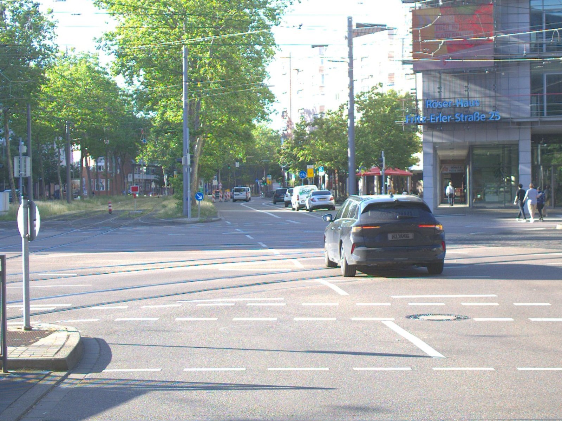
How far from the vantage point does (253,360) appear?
10855mm

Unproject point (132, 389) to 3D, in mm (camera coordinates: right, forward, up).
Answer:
(-1143, 9311, -1375)

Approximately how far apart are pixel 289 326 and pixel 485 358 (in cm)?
321

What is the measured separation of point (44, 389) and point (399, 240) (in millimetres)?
11080

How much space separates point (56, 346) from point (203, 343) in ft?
5.40

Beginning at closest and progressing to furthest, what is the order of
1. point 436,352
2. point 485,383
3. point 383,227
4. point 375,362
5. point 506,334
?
1. point 485,383
2. point 375,362
3. point 436,352
4. point 506,334
5. point 383,227

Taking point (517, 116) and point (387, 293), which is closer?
point (387, 293)

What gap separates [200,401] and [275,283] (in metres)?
11.3

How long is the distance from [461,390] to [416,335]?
3.44 metres

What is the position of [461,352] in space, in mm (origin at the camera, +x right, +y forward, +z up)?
(1730, 11502, -1346)

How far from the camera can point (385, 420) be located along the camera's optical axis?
26.6 ft

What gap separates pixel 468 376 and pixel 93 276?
12.8m

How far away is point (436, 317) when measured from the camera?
48.4ft

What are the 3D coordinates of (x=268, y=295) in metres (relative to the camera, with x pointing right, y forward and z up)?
(-0.18, 17.71, -1.25)

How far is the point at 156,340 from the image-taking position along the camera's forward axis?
40.7 feet

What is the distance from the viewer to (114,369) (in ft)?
34.2

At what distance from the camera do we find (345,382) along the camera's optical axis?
380 inches

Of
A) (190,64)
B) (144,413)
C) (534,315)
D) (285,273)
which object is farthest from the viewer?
(190,64)

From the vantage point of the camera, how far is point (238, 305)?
16.1 metres

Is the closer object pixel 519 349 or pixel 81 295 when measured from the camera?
pixel 519 349

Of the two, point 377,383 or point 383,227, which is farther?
point 383,227

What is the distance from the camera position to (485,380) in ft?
31.9

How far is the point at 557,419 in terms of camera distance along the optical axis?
8063mm
